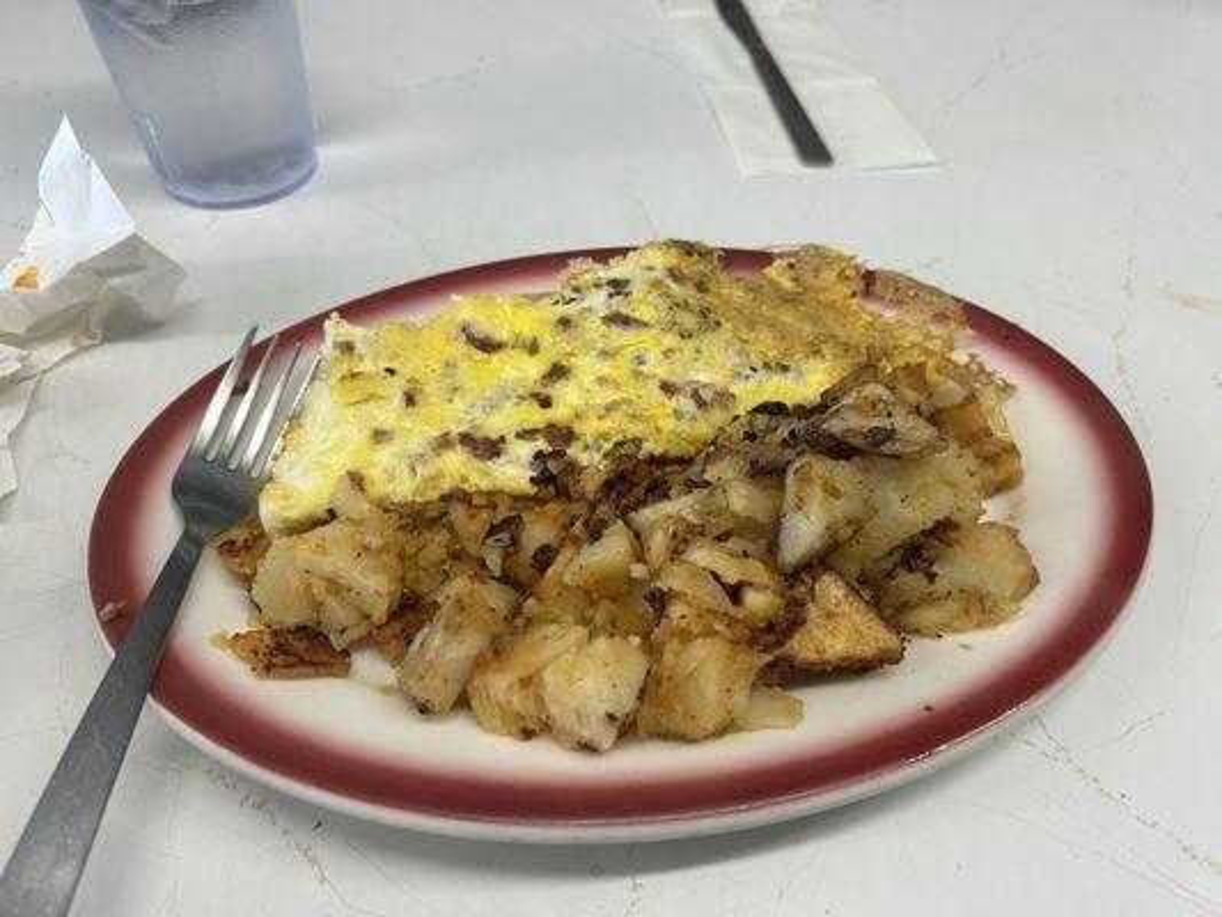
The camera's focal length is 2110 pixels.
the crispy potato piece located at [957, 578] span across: 0.03 metres
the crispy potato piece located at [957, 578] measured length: 0.04 metres
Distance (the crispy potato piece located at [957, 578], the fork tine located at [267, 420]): 0.22 metres
